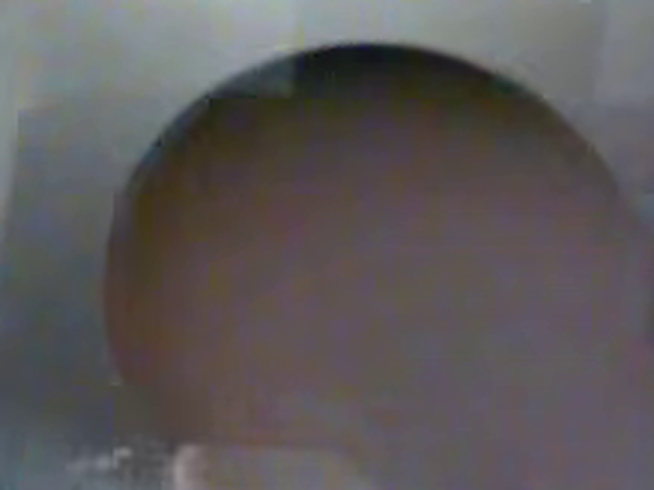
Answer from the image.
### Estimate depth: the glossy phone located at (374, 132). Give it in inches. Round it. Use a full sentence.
The picture puts the glossy phone located at (374, 132) at a depth of 3 inches.

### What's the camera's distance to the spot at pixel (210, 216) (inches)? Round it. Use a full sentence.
Relative to the camera, the spot at pixel (210, 216) sits at a depth of 3 inches.

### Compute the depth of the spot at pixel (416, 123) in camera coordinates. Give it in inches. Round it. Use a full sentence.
From the lens, the spot at pixel (416, 123) is about 3 inches away.

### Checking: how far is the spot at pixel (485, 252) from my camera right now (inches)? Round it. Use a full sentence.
The range from the camera to the spot at pixel (485, 252) is 3 inches.

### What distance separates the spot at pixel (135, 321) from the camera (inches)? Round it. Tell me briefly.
The depth of the spot at pixel (135, 321) is 4 inches.

